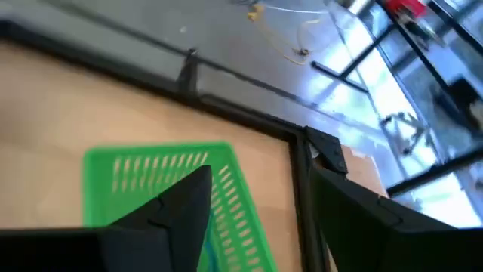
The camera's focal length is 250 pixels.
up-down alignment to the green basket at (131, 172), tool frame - 3.9 cm down.
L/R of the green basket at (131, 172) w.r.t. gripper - Left.
